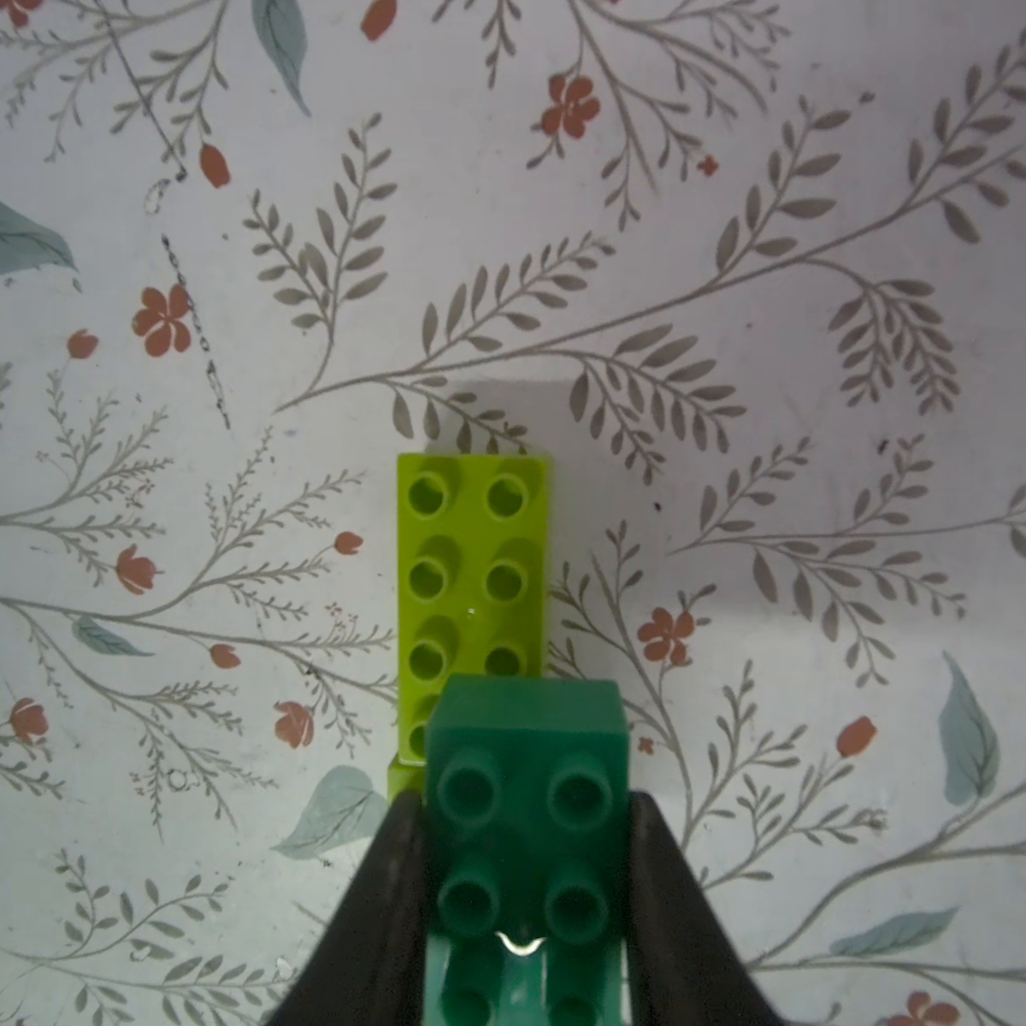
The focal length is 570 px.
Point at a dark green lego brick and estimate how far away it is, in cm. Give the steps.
Location: (528, 742)
Edges: (428, 810), (626, 813)
Size in the image = sqrt((626 - 428)^2 + (813 - 810)^2) = 198 px
True size ≈ 3.0 cm
Distance from the camera = focal length * true size / size in the image = 570 * 3.0 / 198 = 8.6 cm
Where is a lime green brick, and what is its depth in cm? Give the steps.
Location: (472, 504)
Edges: (398, 609), (543, 609)
Size in the image = 543 - 398 = 145 px
True size ≈ 3.1 cm
Distance from the camera = focal length * true size / size in the image = 570 * 3.1 / 145 = 12.2 cm
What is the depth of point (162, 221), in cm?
14.3
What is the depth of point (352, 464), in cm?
14.2
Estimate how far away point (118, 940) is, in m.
0.163
